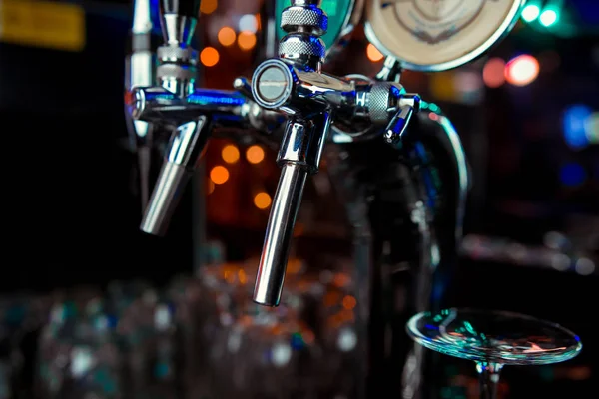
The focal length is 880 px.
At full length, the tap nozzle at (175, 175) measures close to 8.2 centimeters.
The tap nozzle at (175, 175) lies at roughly 57.1 centimeters from the camera.
